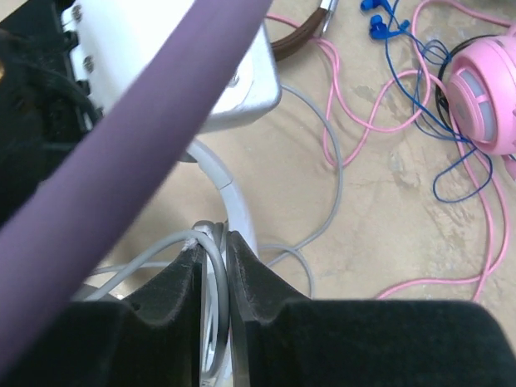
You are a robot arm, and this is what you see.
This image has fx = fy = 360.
jaw tips to the brown headphones at (285, 46) forward along the gripper's pointing direction:
237 millimetres
gripper approach distance the pink headphones at (505, 88):
156 millimetres
